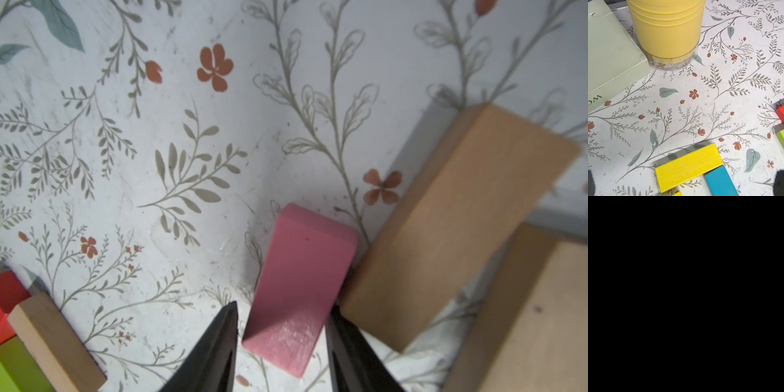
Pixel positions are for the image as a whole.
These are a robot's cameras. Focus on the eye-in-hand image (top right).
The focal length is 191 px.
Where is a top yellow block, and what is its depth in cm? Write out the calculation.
Pixel: (687, 167)
Edge pixels: (657, 181), (719, 153)
Span in pixels = √((719 - 657)² + (181 - 153)²) = 68 px
Real span ≈ 8.9 cm
Depth = focal length × real span / span in pixels = 191 × 8.9 / 68 = 25.0 cm
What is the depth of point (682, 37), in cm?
27.4
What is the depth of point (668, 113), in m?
0.308
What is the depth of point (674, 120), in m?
0.303
